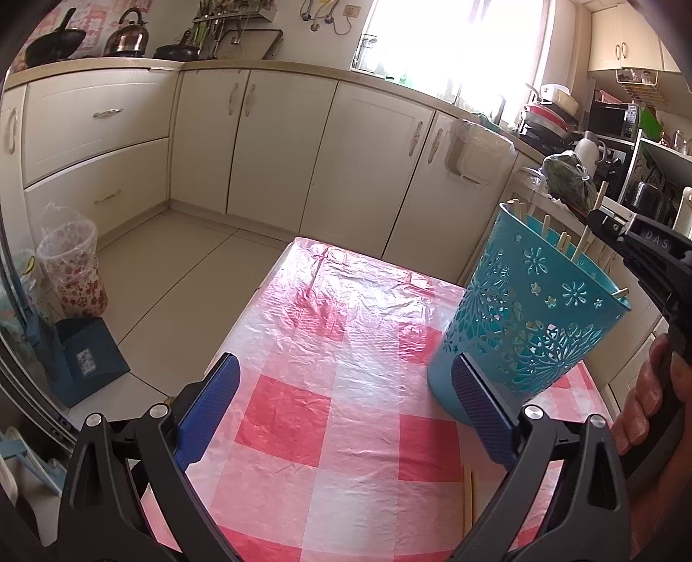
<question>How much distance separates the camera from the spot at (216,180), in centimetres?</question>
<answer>About 103.7 centimetres.</answer>
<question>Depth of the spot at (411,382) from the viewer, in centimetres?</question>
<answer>Roughly 21.4 centimetres from the viewpoint.</answer>
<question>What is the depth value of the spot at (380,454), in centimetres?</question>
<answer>Estimated at 15.3 centimetres.</answer>
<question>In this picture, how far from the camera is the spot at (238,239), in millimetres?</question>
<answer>The spot at (238,239) sits about 1112 millimetres away.</answer>
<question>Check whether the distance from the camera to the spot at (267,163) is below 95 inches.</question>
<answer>Yes</answer>
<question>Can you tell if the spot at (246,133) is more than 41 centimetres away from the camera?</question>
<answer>Yes</answer>
